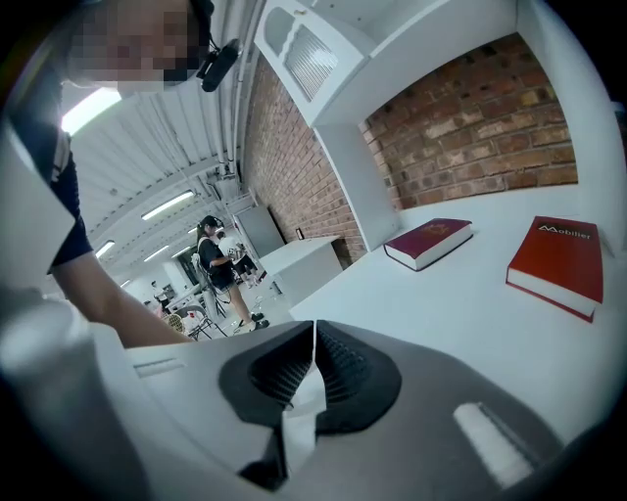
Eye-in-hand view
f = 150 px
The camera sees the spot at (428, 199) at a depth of 20.1 inches.
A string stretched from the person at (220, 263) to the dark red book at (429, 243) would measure 63.7 inches.
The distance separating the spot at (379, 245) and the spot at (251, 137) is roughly 81.4 inches.
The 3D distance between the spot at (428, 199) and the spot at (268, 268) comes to 43.9 inches.
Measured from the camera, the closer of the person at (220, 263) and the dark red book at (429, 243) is the dark red book.
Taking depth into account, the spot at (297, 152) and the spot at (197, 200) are 140.4 inches apart.
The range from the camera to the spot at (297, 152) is 41.0 inches.
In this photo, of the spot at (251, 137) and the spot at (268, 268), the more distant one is the spot at (251, 137).
